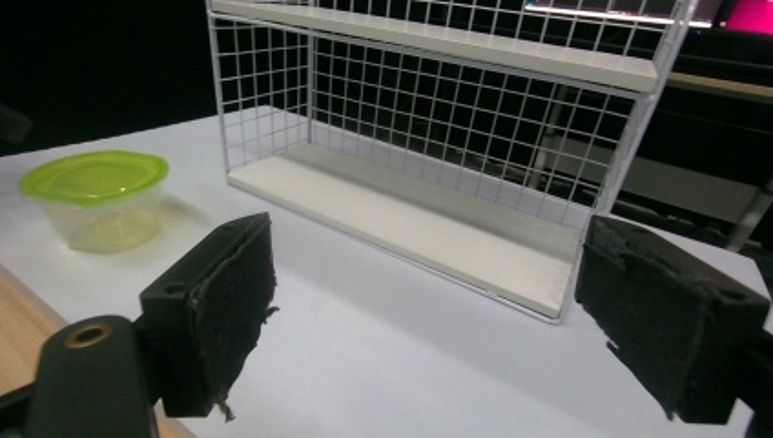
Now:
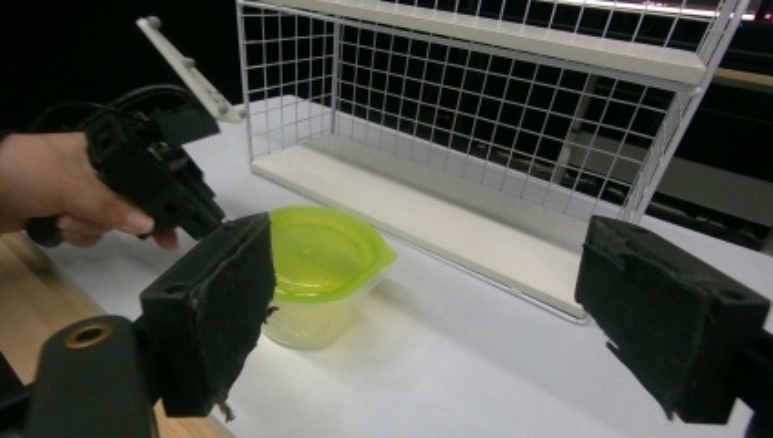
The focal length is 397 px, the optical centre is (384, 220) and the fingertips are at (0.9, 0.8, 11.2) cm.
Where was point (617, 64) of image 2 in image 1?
[577, 74]
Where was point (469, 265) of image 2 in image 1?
[445, 270]
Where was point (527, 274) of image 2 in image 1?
[504, 277]
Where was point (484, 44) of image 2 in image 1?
[453, 55]
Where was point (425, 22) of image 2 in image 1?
[397, 35]
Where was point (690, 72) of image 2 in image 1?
[644, 80]
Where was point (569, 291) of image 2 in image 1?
[544, 292]
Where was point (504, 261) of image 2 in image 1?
[480, 265]
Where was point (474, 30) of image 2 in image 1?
[443, 41]
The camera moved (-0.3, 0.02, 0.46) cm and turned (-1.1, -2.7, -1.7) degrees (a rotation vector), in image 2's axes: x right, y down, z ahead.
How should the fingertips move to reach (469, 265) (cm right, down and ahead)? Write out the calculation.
In image 1: (445, 270)
Lens distortion: small
With the camera's turn undone = (445, 270) rotated by (1.1, 2.7, 1.7) degrees = (463, 265)
Shift in x = 463 - 469 = -6 px, too small to triangulate
Depth ≈ 35.7 cm
Right of the camera = (x - centre x) · depth / focal length = (469 - 384) · 35.7 / 397 = 7.6 cm
Down from the camera = (y - centre y) · depth / focal length = (265 - 220) · 35.7 / 397 = 4.0 cm
From the fingertips = (right, down, depth) - fingertips = (7.6, 4.0, 35.7) - (0.9, 0.8, 11.2) = (6.7, 3.2, 24.5) cm
Between the fingers? no
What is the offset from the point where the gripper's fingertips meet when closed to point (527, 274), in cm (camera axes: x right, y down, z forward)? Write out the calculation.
In image 1: (504, 277)
Lens distortion: small
With the camera's turn undone = (504, 277) rotated by (1.1, 2.7, 1.7) degrees = (523, 274)
Shift in x = 523 - 527 = -4 px, too small to triangulate
Depth ≈ 34.5 cm
Right of the camera = (x - centre x) · depth / focal length = (527 - 384) · 34.5 / 397 = 12.4 cm
Down from the camera = (y - centre y) · depth / focal length = (274 - 220) · 34.5 / 397 = 4.7 cm
From the fingertips = (right, down, depth) - fingertips = (12.4, 4.7, 34.5) - (0.9, 0.8, 11.2) = (11.5, 3.9, 23.3) cm
Between the fingers? no
